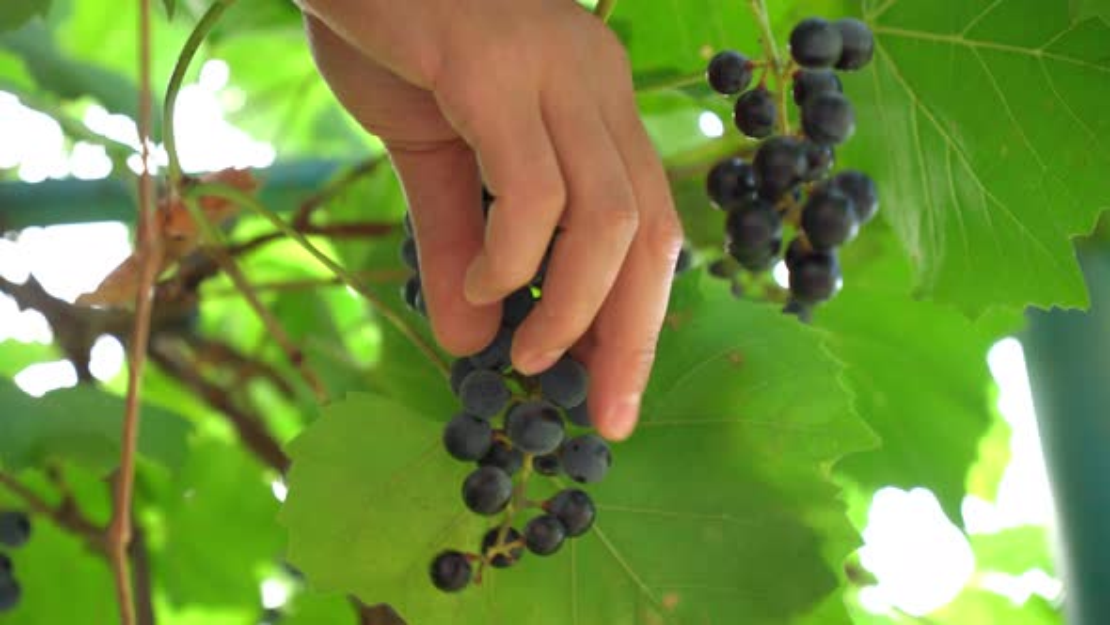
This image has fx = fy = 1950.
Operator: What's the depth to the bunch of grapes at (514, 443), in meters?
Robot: 0.56m
